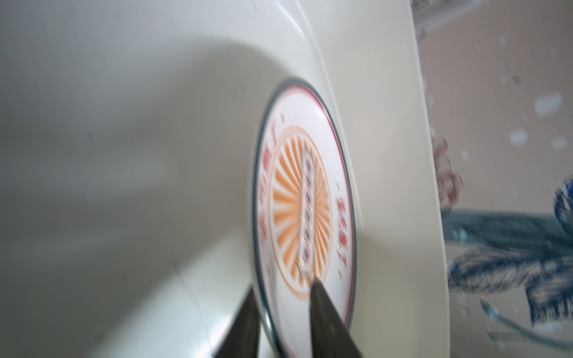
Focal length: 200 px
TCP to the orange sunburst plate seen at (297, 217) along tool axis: 1.6 inches
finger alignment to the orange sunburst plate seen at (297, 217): Right by 0.4 inches, up by 0.3 inches
